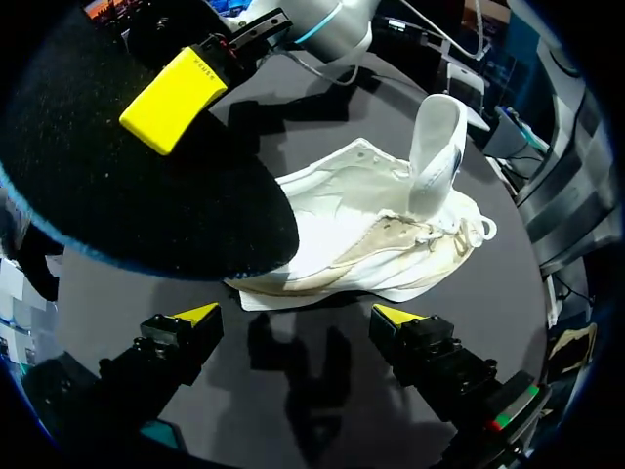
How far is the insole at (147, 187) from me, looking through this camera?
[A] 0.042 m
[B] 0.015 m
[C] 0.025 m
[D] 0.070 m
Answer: A
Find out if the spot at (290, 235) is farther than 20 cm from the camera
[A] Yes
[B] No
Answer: B
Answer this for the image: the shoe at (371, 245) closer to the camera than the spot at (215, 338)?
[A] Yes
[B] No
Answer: B
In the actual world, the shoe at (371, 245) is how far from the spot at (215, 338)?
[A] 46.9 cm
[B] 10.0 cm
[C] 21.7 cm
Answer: B
